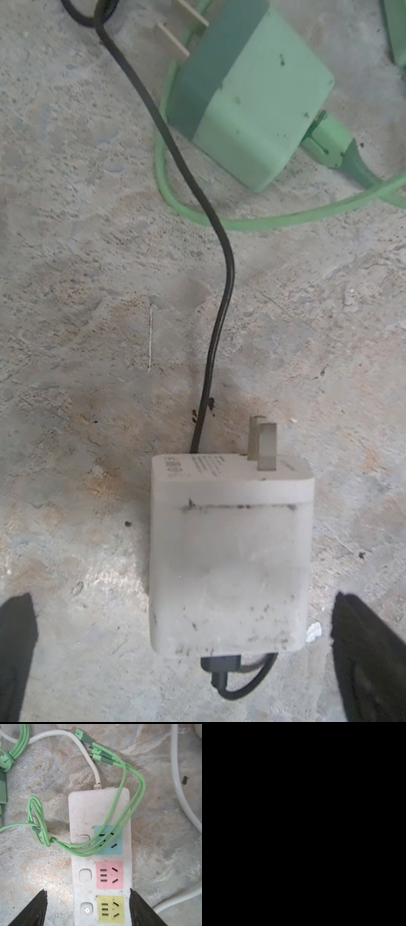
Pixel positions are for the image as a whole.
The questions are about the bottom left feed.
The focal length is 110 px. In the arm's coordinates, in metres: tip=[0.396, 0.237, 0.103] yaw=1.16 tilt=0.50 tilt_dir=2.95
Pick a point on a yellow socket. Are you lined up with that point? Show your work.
Yellow socket: pixel (110, 909)
Where the gripper would land: (90, 873)
Error right in the image ≈ 0.026 m
Error up in the image ≈ -0.043 m
Image right, in the arm's axes = (cos(yaw), sin(yaw)) = (cos(1.16), sin(1.16)) = (0.399, 0.917)
Image up, in the arm's axes = (-sin(yaw), cos(yaw)) = (-0.917, 0.399)
Move = error right × image right + error up × image up = 0.026 × (0.399, 0.917) + (-0.043) × (-0.917, 0.399) = (0.050, 0.007) m
New position = tip + move = (0.396, 0.237) + (0.050, 0.007) = (0.446, 0.244) m
Distance to move = √(0.050² + 0.007²) = 0.050 m
Lined up (within 0.02 m)? 0.050 ≥ 0.02, so no
